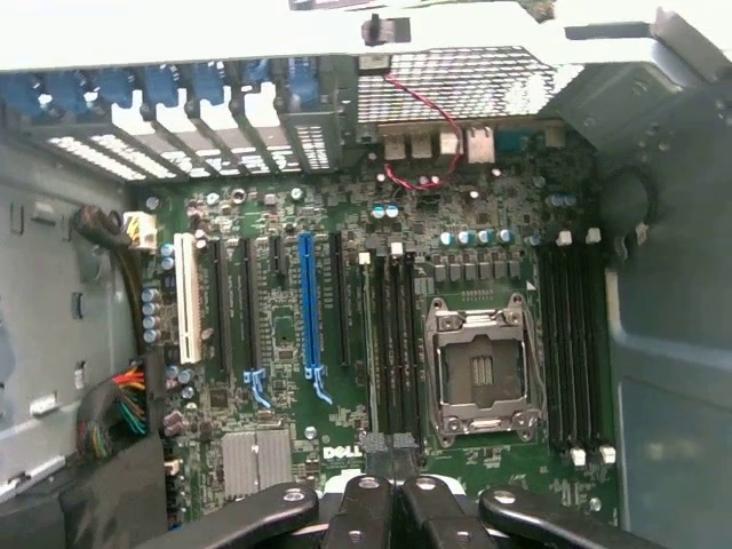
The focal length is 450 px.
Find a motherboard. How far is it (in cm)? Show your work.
Position in the image: (326, 311)
Edge pixels: (166, 361), (604, 328)
Apparent size = √((604 - 166)² + (361 - 328)²) = 439 px
True size ≈ 30.5 cm
Depth = focal length · true size / apparent size = 450 · 30.5 / 439 = 31.3 cm
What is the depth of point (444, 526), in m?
0.085
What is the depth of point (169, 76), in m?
0.190
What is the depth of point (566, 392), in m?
0.310
